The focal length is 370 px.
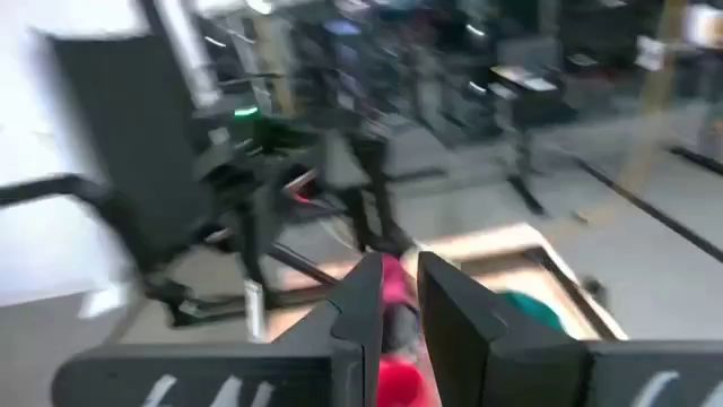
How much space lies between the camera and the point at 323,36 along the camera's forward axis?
3369 mm

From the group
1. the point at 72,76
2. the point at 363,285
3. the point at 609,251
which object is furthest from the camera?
the point at 72,76

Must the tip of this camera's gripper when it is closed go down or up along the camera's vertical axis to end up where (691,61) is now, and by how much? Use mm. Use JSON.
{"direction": "up", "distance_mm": 866}

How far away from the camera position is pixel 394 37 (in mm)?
3510

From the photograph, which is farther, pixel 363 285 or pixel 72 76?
pixel 72 76

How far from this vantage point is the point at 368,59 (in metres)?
3.542

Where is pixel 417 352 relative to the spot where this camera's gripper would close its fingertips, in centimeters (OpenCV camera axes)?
(5.5, 17.9, 37.5)

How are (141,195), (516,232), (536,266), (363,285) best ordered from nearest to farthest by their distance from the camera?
(363,285) < (536,266) < (516,232) < (141,195)

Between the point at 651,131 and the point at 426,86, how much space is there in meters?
2.136

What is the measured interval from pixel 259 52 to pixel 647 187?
131.53 inches

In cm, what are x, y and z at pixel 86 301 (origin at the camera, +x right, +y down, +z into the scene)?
(-208.1, 72.1, 267.1)

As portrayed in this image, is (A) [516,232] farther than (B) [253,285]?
Yes

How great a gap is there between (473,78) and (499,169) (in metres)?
0.985

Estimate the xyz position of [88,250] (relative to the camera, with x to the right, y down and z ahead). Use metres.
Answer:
(-2.141, 0.358, 2.772)

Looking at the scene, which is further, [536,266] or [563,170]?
[563,170]

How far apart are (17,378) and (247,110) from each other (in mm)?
2751

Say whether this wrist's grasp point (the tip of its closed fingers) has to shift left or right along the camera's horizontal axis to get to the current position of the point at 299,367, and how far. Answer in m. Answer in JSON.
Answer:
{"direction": "left", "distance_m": 0.017}

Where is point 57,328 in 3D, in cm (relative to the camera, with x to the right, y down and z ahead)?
(-210.3, 84.3, 244.5)

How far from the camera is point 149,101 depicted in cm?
278.3

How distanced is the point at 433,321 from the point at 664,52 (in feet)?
9.066

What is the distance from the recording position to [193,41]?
317.6 centimetres

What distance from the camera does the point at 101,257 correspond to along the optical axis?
9.252ft

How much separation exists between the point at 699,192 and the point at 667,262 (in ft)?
2.905

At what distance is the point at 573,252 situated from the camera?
2168mm

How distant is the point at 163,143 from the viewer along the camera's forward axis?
286.2 centimetres

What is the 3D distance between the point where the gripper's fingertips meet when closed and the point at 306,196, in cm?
33.6

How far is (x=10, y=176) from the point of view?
2.359 meters
